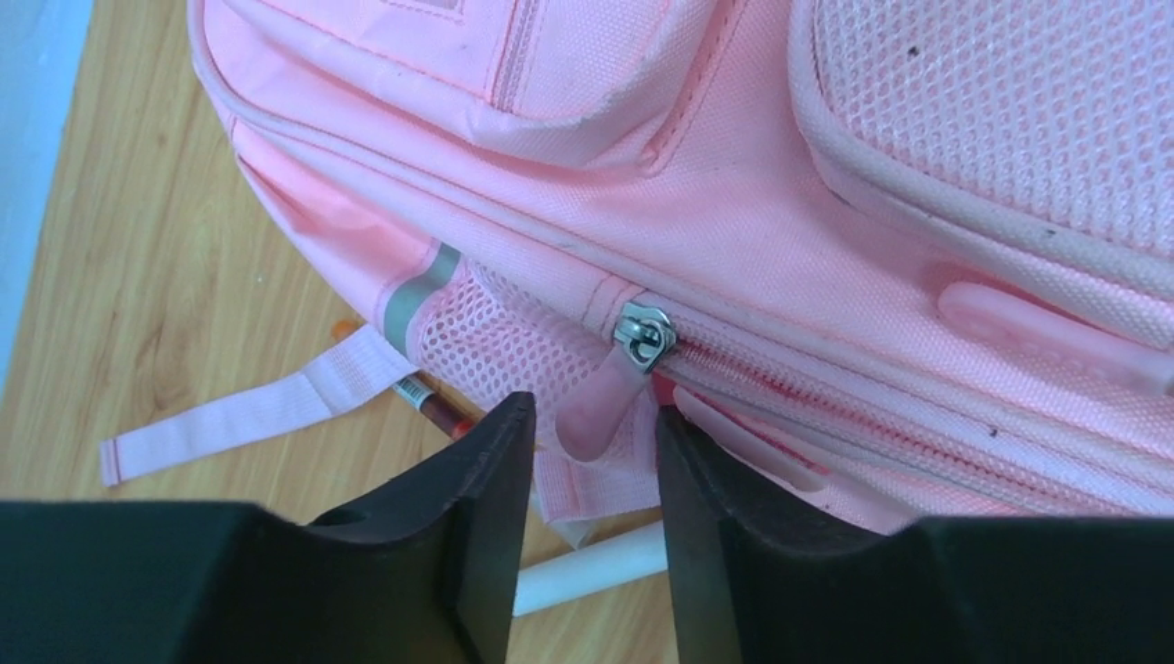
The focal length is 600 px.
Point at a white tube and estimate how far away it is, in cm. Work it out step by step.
Location: (597, 578)
Opposite edges: (582, 549), (595, 593)
Apparent span = sqrt((595 - 582)^2 + (593 - 549)^2) = 46 px
Real span: about 1.6 cm
Depth = focal length * real span / apparent span = 600 * 1.6 / 46 = 20.9 cm
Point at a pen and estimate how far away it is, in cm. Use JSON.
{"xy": [428, 410], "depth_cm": 23.6}
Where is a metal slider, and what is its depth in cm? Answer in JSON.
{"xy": [644, 336], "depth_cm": 11.6}
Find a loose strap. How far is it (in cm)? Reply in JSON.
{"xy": [237, 423], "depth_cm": 29.5}
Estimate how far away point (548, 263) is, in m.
0.128
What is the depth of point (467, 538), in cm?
8.0
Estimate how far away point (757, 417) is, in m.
0.114
